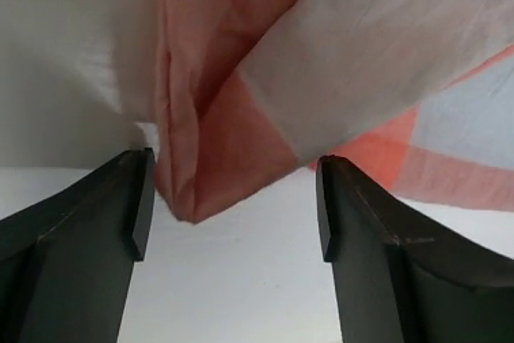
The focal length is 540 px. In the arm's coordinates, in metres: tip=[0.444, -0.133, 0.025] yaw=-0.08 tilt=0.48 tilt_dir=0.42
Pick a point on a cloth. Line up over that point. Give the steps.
Cloth: pixel (485, 49)
Where the gripper would land: (231, 166)
Error right in the image ~ 0.067 m
Error up in the image ~ 0.030 m
Image right, in the arm's axes = (cos(yaw), sin(yaw)) = (cos(-0.08), sin(-0.08)) = (0.997, -0.080)
Image up, in the arm's axes = (-sin(yaw), cos(yaw)) = (0.080, 0.997)
Move = error right * image right + error up * image up = 0.067 * (0.997, -0.080) + 0.030 * (0.080, 0.997) = (0.069, 0.025) m
Target = tip + move = (0.444, -0.133) + (0.069, 0.025) = (0.513, -0.108) m
Distance to move = sqrt(0.069**2 + 0.025**2) = 0.073 m
Lined up to begin with (within 0.02 m)? 0.073 >= 0.02, so no
